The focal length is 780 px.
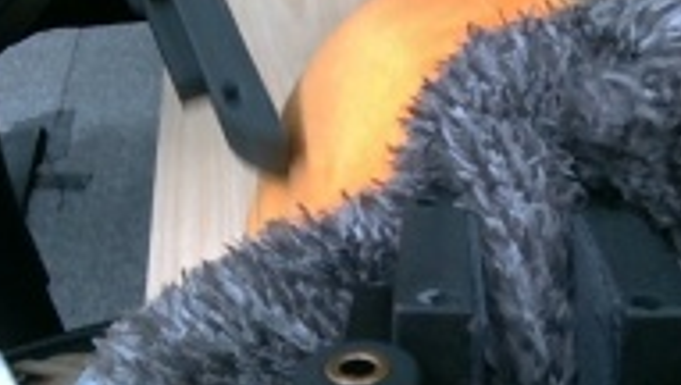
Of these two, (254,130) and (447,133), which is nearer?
(447,133)

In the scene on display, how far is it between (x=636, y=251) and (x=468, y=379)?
0.02 metres

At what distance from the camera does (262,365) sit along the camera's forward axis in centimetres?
9.3

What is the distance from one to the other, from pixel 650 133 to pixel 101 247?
1288 mm

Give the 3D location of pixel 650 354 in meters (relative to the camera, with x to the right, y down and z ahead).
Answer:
(0.030, 0.016, 0.071)

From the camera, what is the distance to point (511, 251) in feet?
0.29

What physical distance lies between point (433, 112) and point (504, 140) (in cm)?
1.2

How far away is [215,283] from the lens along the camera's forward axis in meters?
0.10

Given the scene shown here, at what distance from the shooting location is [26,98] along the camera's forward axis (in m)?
1.65

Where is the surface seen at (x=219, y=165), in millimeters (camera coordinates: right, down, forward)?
(-49, -11, 328)

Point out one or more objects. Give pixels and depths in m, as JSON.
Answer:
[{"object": "grey fur", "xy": [572, 137], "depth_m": 0.092}]

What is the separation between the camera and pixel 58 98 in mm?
1627

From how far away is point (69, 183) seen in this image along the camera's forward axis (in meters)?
1.44

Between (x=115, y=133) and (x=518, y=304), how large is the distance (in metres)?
1.49

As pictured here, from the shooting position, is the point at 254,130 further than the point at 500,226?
Yes

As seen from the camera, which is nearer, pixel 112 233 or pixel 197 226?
pixel 197 226

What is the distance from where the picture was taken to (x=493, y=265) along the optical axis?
89 mm

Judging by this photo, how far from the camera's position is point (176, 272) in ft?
0.96
